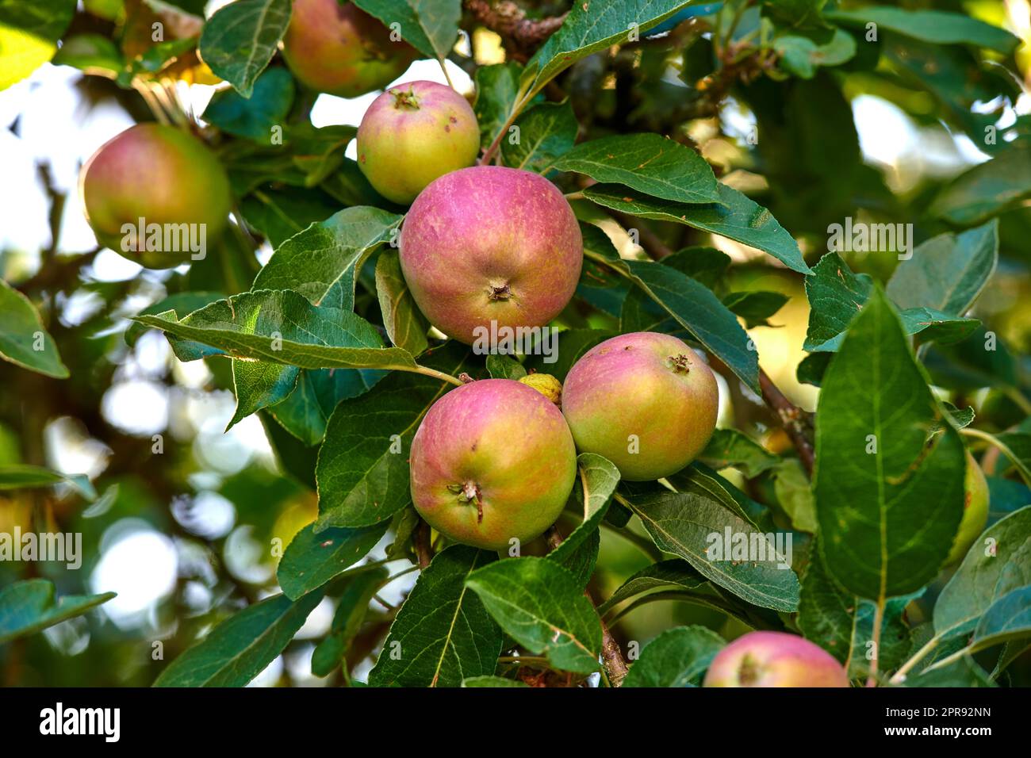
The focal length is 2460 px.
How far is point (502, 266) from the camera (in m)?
0.862
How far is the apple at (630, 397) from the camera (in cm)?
84.8
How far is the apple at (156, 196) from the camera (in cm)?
102.2
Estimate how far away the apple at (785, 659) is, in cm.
75.7
